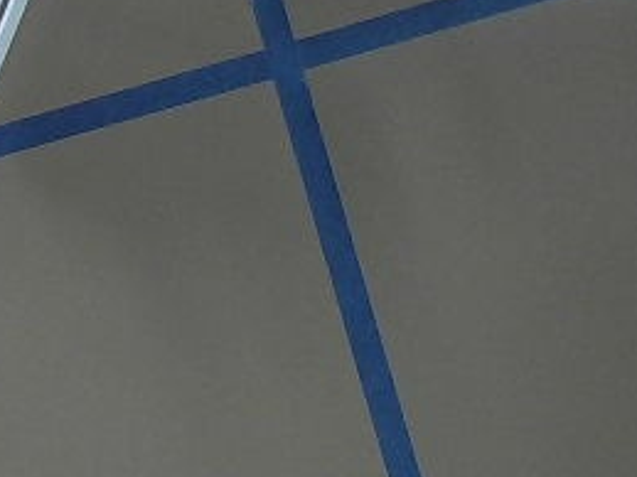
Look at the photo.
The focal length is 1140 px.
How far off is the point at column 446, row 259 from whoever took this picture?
0.366 m.
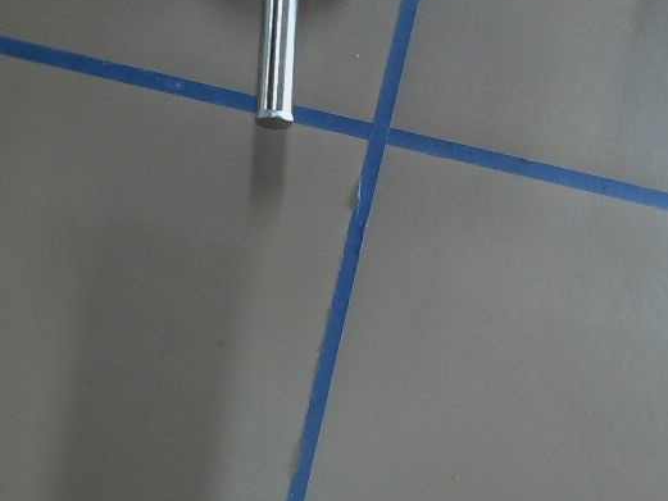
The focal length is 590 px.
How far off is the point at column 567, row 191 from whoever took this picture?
0.349 m.
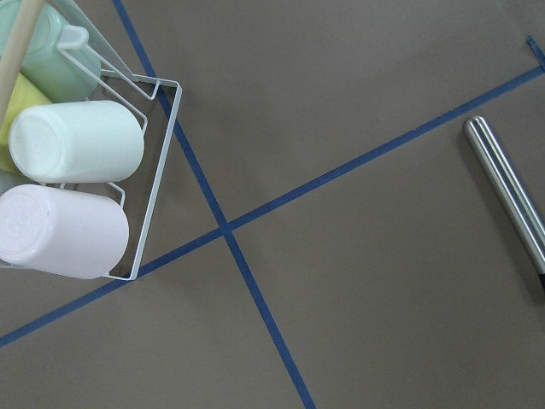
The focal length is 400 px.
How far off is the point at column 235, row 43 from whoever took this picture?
0.471 m.
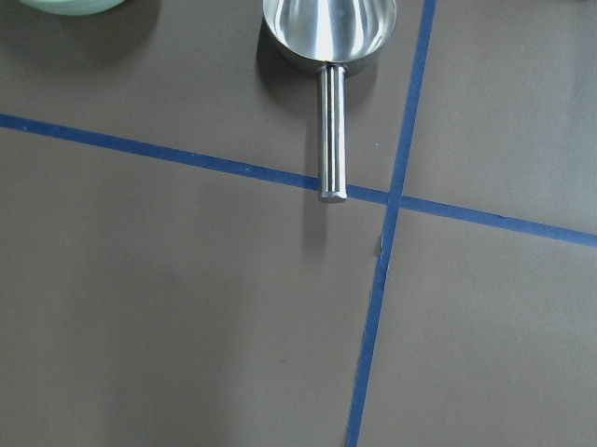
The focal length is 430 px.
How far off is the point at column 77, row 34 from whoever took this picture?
0.332 m.
